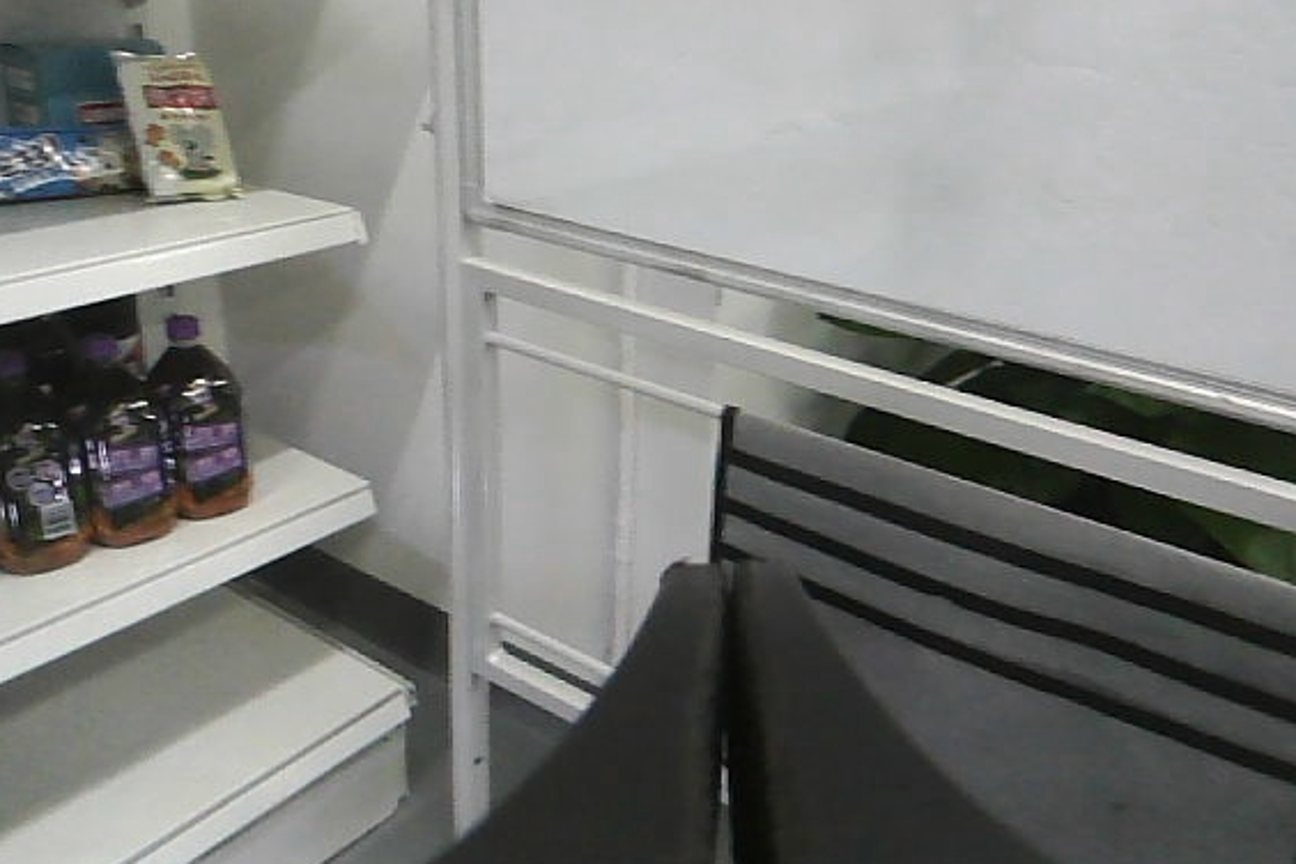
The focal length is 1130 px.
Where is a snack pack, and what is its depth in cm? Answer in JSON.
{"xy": [168, 93], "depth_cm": 115.6}
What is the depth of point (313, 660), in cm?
133.9
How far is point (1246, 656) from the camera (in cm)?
64.0
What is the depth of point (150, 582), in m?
1.04
